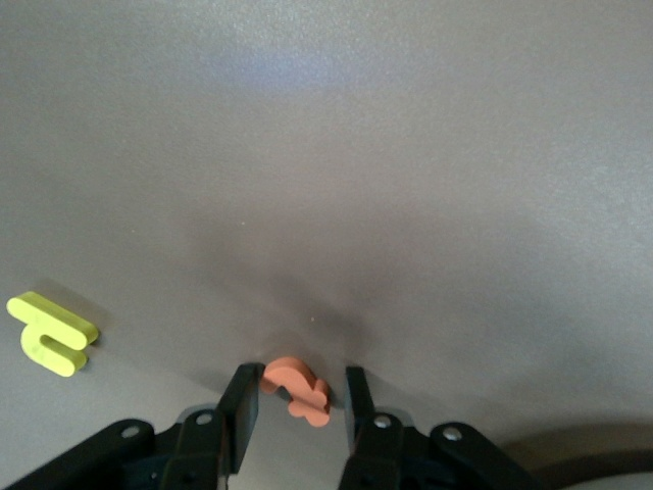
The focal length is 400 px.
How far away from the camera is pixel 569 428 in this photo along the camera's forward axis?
0.506 ft

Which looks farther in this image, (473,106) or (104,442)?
(473,106)

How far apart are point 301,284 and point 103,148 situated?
0.087m

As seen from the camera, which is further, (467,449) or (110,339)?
(110,339)

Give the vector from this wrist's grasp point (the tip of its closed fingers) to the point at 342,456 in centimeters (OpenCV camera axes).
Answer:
(1.6, 3.0, 0.3)

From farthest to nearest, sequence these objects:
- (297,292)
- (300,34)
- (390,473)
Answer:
(297,292) → (300,34) → (390,473)

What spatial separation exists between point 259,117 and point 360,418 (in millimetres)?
103

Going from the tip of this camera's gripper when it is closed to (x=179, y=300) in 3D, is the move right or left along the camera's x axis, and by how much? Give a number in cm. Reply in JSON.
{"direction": "left", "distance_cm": 4.8}

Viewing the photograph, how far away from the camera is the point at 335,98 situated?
0.131 metres

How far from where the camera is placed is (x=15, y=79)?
0.451 ft

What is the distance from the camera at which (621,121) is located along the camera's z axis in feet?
0.413

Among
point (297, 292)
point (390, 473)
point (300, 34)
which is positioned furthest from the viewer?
point (297, 292)

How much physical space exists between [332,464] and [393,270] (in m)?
0.091

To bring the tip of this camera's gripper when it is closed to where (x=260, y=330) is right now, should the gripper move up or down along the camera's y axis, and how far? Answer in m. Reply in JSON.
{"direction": "up", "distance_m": 0.027}

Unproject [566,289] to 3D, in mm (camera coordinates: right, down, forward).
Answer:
(86, 15, 141)

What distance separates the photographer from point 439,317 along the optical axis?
14.8 centimetres

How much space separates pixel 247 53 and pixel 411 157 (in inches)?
2.54

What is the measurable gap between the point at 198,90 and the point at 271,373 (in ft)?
0.349

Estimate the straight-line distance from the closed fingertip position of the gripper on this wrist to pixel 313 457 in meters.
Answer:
0.031

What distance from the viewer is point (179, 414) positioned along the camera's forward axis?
0.168 m

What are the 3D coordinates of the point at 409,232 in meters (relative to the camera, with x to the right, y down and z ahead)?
(0.029, -0.005, 0.140)

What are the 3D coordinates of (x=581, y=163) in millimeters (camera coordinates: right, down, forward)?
(84, -28, 130)

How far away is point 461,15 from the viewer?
0.400 ft

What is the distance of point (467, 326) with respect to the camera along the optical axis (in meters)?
0.148

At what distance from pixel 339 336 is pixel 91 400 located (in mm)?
113

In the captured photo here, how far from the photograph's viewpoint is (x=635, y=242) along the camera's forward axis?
13.5 cm

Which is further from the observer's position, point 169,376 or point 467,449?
point 169,376
